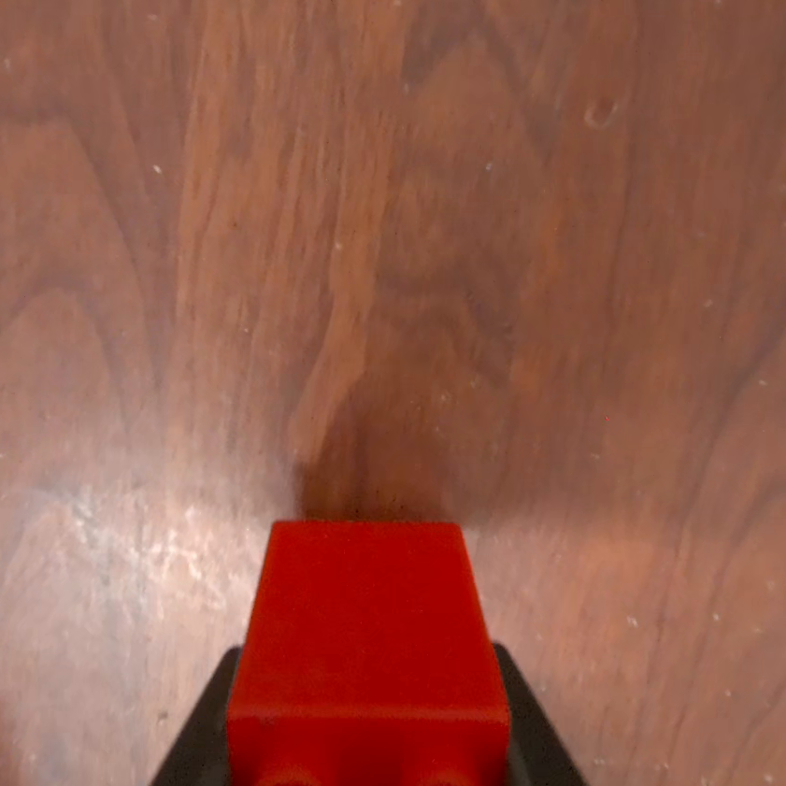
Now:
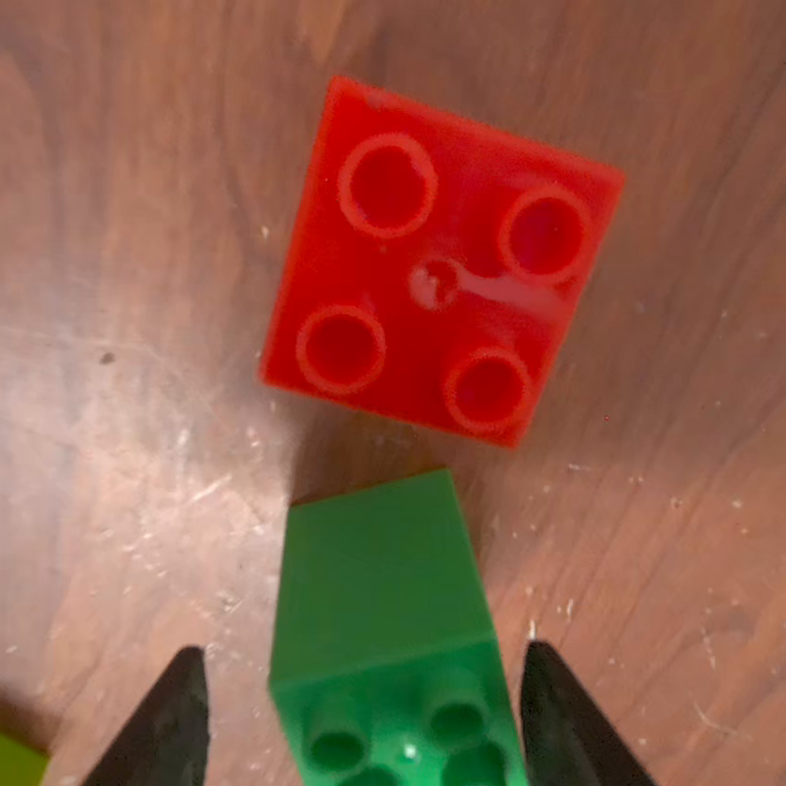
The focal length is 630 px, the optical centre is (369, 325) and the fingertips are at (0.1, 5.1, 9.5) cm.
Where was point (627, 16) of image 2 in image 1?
[571, 398]
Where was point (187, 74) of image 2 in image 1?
[204, 497]
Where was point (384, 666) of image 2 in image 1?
out of view
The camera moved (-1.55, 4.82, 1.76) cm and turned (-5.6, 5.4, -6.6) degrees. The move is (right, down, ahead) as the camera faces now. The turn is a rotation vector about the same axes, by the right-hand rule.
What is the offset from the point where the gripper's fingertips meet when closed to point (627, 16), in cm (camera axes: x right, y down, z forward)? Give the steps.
Match in image 1: (571, 398)
Lens distortion: small
Corrected for the turn = (571, 398) rotated by (5.6, -5.4, 6.6) degrees = (500, 354)
Disparity in y = 354 - 16 = 338 px
Pixels from centre = 354 - 325 = 29 px
Depth = (focal length · move down - pixels from centre · move ahead) / disparity = (630 · 4.82 - 29 · 1.76) / 338 = (3036.6 - 51.04) / 338 = 2985.56 / 338 = 8.8 cm
Right of the camera ≈ 3.6 cm
Down from the camera ≈ -4.1 cm
From the fingertips = (right, down, depth) - fingertips = (3.6, -4.1, 8.8) - (0.1, 5.1, 9.5) = (3.5, -9.2, -0.7) cm
Between the fingers? no
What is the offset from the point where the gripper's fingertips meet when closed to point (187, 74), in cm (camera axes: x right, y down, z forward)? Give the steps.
Match in image 1: (204, 497)
Lens distortion: small, but non-square pixels can throw off triangulation
Estimated depth ≈ 9.4 cm
Right of the camera ≈ -2.7 cm
Down from the camera ≈ -3.5 cm
From the fingertips = (right, down, depth) - fingertips = (-2.7, -3.5, 9.4) - (0.1, 5.1, 9.5) = (-2.8, -8.6, -0.1) cm
Between the fingers? no
